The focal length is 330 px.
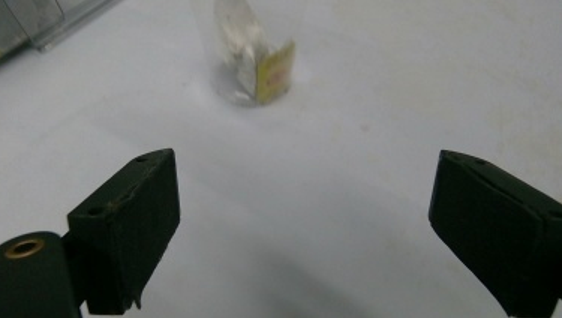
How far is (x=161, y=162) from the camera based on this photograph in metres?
0.081

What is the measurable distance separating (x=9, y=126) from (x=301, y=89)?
16.6cm

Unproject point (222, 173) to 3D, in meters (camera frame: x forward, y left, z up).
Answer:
(0.165, 0.030, -0.007)

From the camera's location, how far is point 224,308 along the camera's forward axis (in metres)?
0.130

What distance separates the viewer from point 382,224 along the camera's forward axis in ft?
0.502

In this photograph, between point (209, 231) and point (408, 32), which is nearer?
point (209, 231)

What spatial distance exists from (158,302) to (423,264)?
11.3cm

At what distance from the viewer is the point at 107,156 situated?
168mm

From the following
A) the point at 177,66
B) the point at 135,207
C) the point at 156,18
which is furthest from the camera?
the point at 156,18

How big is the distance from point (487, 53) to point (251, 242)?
0.692 ft

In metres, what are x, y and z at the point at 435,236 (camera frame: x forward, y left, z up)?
(0.151, -0.071, -0.036)

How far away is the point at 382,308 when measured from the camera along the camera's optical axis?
133 mm

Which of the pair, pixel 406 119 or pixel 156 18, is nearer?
pixel 406 119

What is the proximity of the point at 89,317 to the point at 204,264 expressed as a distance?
4.5 cm

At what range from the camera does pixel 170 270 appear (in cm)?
13.8

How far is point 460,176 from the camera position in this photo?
8.0 centimetres

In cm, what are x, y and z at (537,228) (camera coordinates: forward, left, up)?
(6.1, -4.8, -1.3)

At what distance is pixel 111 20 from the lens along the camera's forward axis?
232 mm

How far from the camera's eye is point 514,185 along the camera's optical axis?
71 millimetres

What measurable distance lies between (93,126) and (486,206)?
0.607 feet

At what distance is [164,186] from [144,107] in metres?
0.122

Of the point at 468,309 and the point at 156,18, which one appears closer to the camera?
the point at 468,309

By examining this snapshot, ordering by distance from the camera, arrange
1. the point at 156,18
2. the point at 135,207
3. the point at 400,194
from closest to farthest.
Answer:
the point at 135,207 < the point at 400,194 < the point at 156,18
